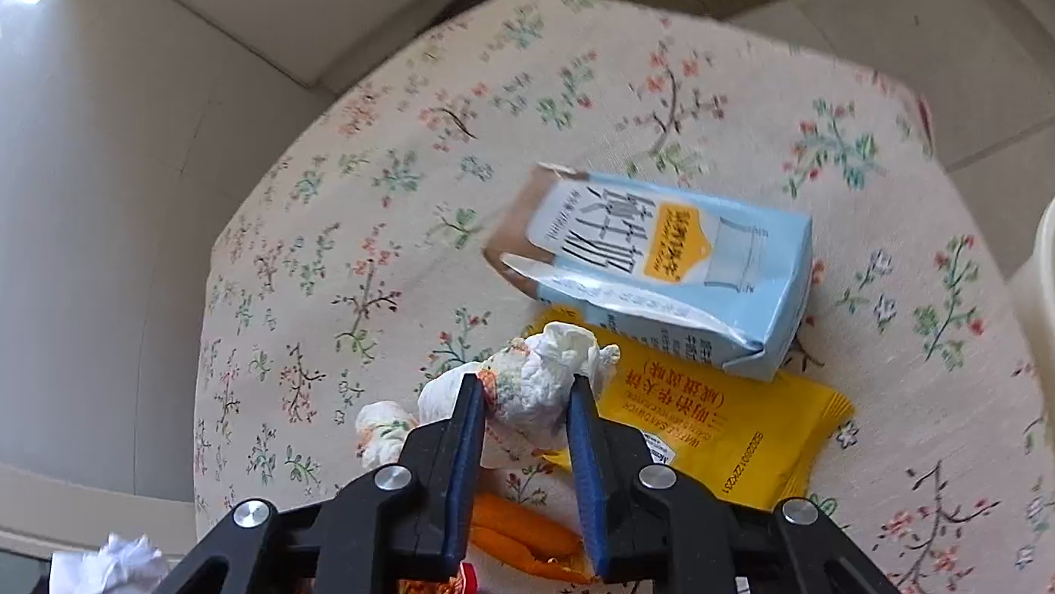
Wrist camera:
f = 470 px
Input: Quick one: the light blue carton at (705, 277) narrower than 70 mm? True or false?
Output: true
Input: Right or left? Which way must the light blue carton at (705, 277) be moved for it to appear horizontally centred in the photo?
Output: left
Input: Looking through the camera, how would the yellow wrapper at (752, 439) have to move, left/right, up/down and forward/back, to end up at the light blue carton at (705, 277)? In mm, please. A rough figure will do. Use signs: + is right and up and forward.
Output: -19, 55, 3
